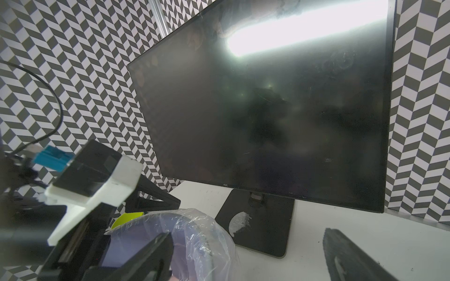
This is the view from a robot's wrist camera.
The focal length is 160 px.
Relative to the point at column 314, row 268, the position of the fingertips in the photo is higher.
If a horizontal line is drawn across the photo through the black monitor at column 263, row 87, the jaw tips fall below it.
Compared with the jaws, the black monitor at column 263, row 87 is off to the right.
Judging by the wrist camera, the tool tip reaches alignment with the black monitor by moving up.
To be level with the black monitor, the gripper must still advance 222 mm.
